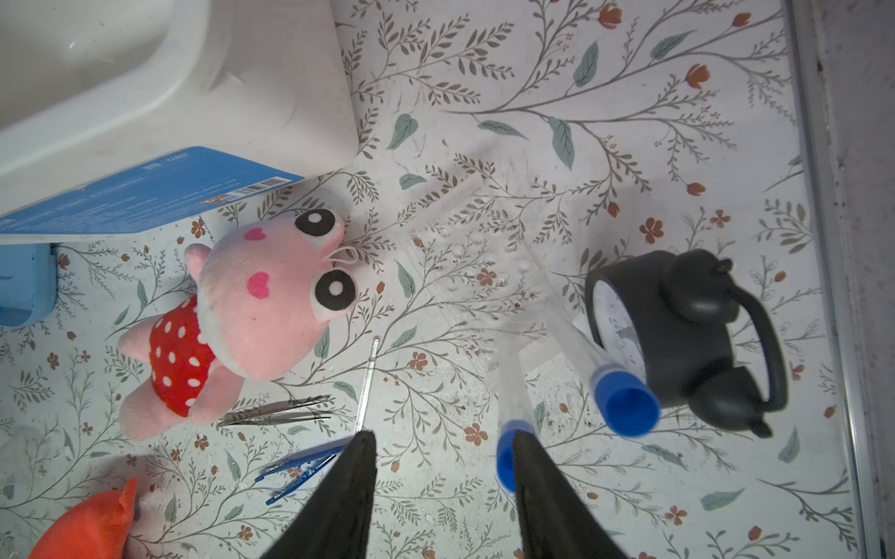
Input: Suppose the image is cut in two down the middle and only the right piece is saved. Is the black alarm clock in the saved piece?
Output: yes
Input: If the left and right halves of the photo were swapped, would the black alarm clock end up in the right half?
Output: no
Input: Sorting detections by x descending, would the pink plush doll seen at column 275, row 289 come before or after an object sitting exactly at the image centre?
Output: after
